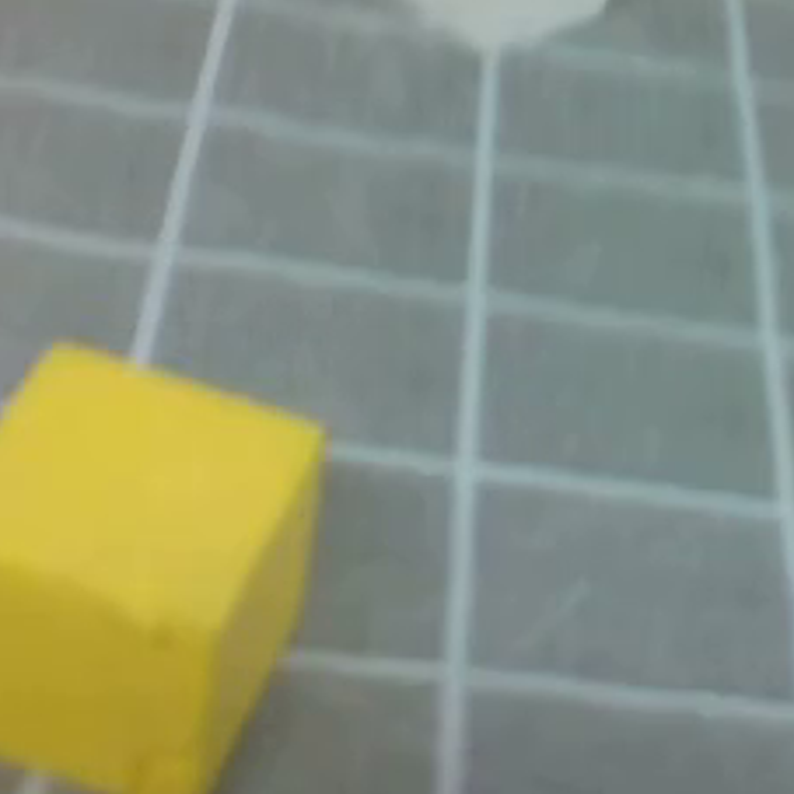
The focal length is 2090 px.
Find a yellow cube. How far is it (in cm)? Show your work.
Pixel: (113, 557)
Edge pixels: (41, 769), (170, 380)
Apparent size = √((170 - 41)² + (769 - 380)²) = 410 px
Real size ≈ 4.8 cm
Depth = focal length · real size / apparent size = 2090 · 4.8 / 410 = 24.5 cm
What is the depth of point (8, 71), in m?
0.359
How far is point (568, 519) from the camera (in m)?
0.302
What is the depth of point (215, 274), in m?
0.329
